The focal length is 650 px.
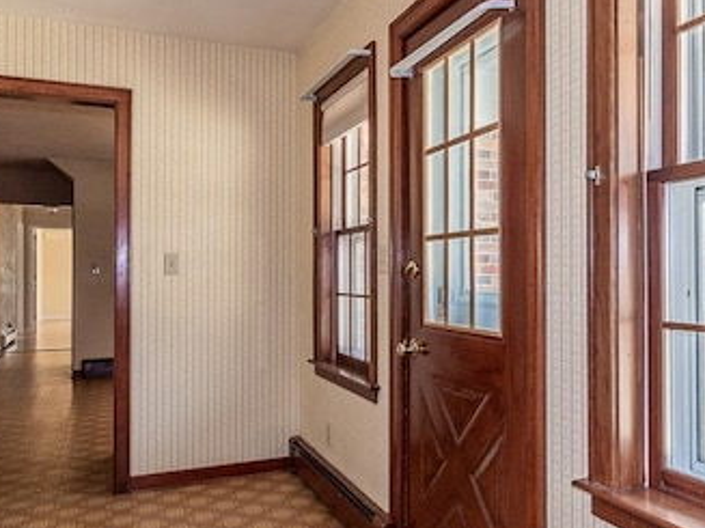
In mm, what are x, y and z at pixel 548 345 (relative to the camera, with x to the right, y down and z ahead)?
(554, 232, 1772)

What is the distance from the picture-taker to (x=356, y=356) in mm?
3443

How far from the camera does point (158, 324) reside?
401 cm

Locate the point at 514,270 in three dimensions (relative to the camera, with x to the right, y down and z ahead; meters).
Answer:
(0.50, 0.02, 1.96)

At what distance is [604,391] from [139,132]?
3.26 m

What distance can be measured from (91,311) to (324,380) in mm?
5752

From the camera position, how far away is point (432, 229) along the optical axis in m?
2.55

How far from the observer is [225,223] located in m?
4.17

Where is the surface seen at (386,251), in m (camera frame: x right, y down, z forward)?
(0.16, -0.05, 2.85)

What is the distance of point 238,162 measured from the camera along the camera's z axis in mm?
4185

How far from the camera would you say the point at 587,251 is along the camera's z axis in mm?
1605

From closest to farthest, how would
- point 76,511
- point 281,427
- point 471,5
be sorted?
point 471,5 → point 76,511 → point 281,427

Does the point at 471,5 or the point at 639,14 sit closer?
the point at 639,14

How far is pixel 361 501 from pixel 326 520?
1.25 feet

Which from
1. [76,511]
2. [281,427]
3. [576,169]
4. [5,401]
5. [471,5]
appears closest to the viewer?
[576,169]

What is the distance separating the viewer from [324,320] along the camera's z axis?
150 inches

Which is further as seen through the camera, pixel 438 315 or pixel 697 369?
pixel 438 315

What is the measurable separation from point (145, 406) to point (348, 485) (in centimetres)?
143

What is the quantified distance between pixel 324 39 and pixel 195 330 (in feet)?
6.18

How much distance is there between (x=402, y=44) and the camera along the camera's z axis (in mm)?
2763

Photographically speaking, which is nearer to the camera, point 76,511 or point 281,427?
point 76,511

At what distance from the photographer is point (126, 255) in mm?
3940

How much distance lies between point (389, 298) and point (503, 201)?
913 mm
